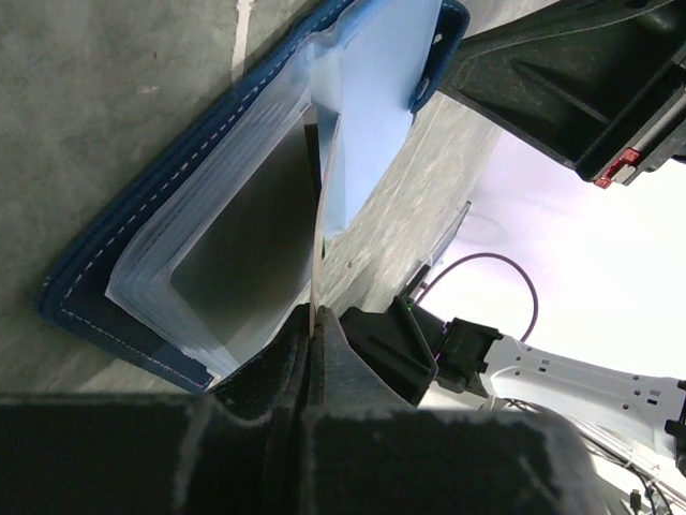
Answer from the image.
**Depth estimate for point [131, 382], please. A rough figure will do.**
~13 centimetres

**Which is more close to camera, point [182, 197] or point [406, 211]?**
Point [182, 197]

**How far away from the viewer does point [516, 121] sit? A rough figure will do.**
~21 centimetres

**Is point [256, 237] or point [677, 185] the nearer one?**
Point [256, 237]

